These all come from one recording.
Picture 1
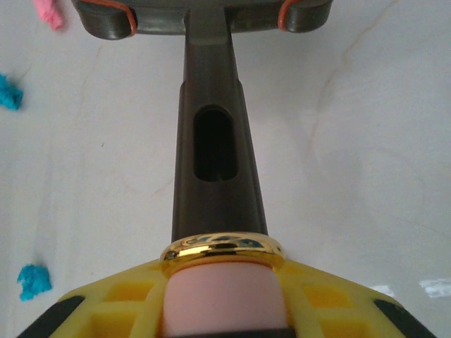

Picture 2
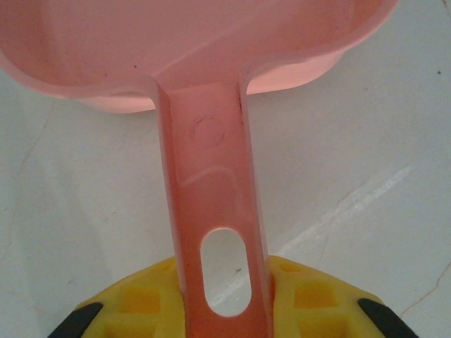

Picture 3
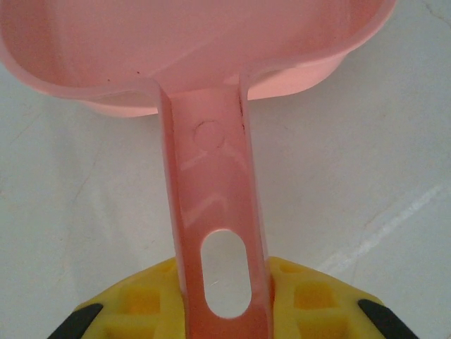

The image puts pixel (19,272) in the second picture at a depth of 0.14 m.
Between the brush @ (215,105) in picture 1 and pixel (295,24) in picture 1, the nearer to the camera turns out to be the brush @ (215,105) in picture 1.
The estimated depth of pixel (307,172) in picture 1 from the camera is 0.23 m.
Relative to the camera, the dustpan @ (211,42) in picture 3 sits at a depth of 0.12 m.
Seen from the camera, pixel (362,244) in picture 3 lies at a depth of 0.14 m.
